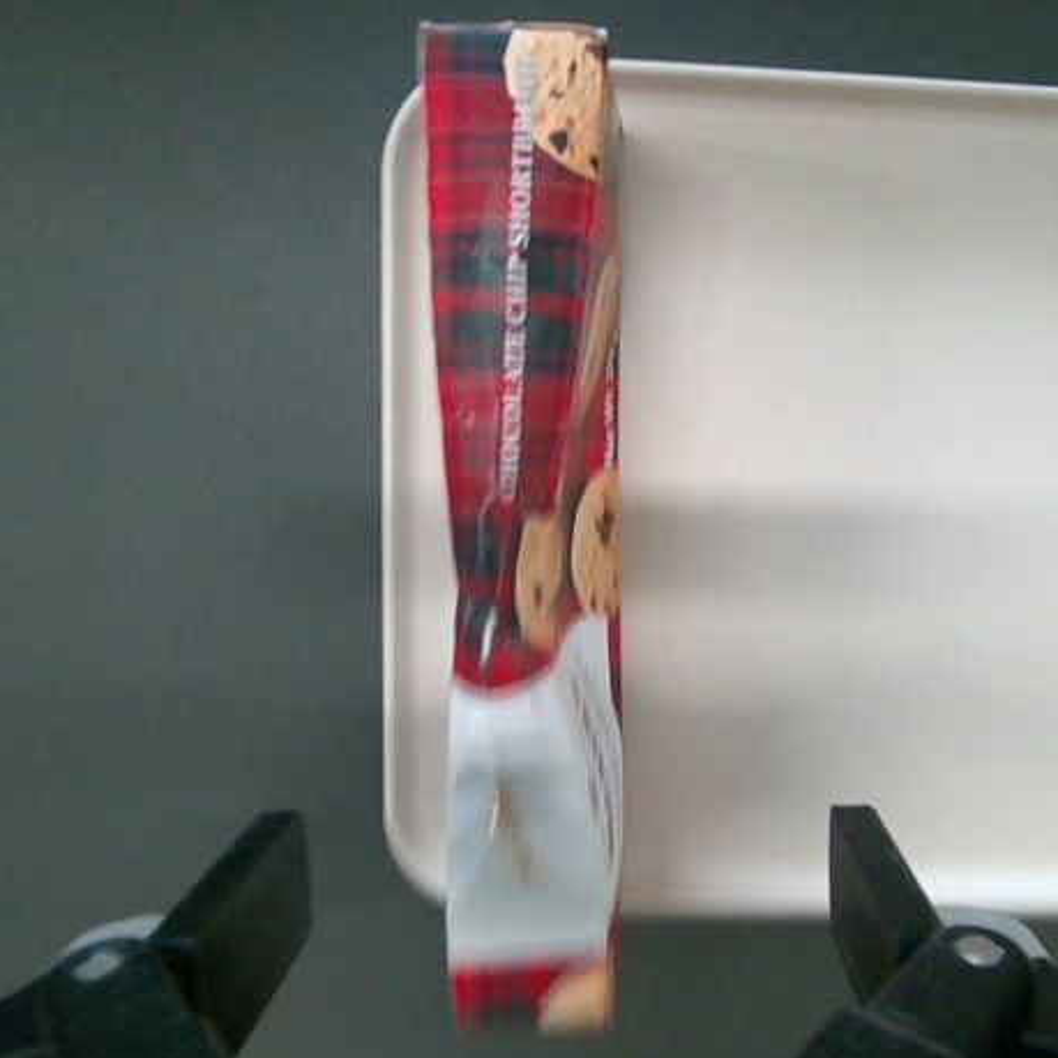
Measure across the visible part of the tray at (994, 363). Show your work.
True size ≈ 26.7 cm
Edges: (987, 86), (987, 904)
Size in the image = 904 - 86 = 818 px
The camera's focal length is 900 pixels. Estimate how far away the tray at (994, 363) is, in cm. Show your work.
Distance from the camera = focal length · true size / size in the image = 900 · 26.7 / 818 = 29.4 cm
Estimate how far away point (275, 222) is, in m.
0.267
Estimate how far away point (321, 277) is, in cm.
27.0
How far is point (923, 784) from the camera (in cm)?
30.0
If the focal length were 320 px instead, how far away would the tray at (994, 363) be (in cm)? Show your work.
Distance from the camera = focal length · true size / size in the image = 320 · 26.7 / 818 = 10.4 cm
